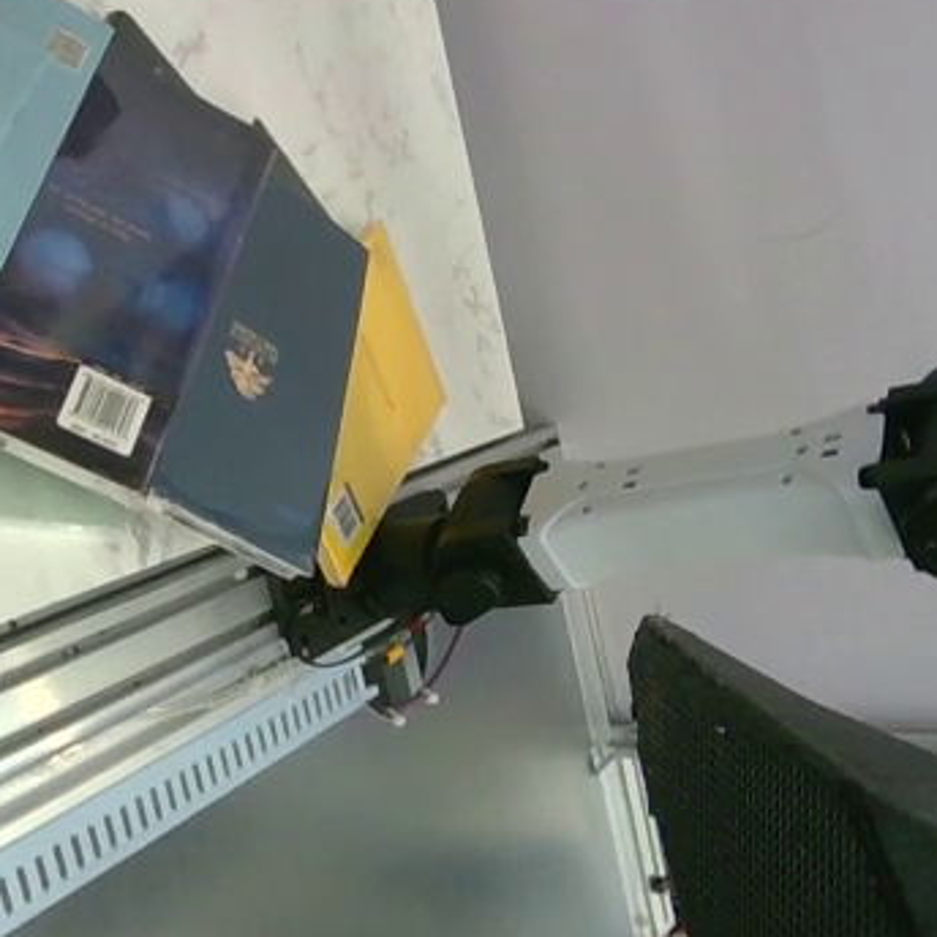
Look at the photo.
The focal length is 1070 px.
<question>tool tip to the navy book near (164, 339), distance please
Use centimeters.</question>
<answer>Roughly 36.7 centimetres</answer>
